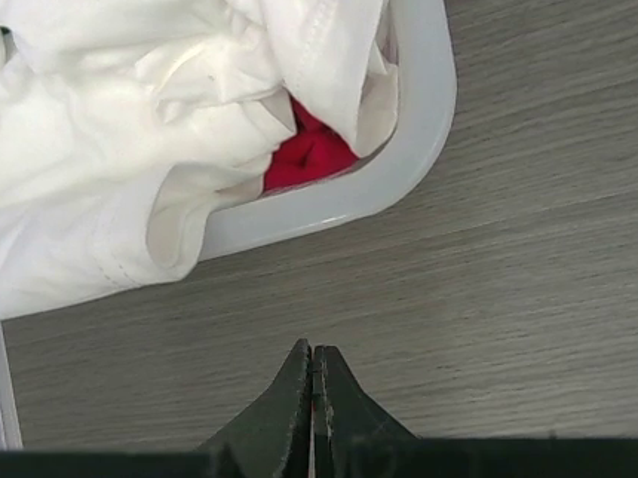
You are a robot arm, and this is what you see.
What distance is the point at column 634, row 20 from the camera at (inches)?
around 9.7 inches
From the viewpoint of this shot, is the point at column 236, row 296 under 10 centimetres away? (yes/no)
no
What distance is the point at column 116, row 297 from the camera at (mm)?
around 320 millimetres
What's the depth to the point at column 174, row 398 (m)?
around 0.306 metres
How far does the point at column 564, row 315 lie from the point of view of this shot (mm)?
around 249 millimetres
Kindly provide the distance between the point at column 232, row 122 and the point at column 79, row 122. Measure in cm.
around 5.5 centimetres
